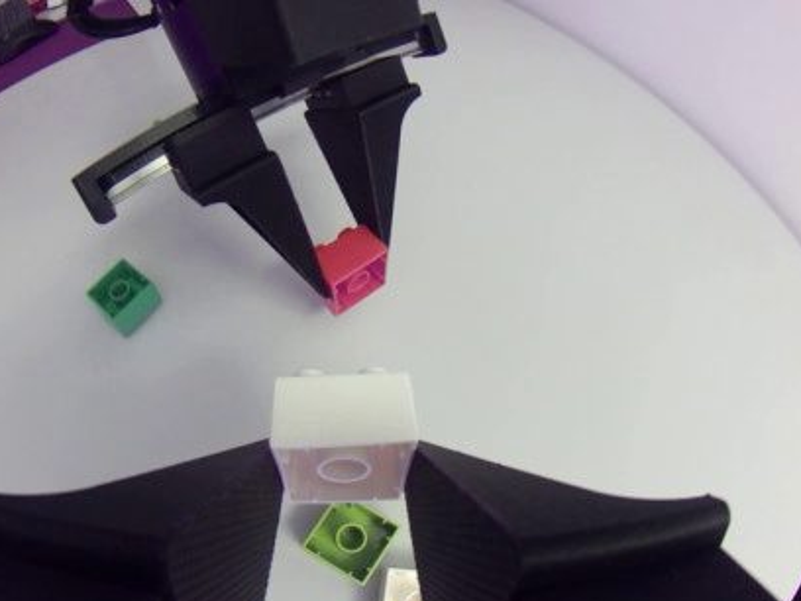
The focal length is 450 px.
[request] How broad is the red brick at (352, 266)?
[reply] 32 mm
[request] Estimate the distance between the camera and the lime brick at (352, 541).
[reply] 179 mm
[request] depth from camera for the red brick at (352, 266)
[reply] 195 mm
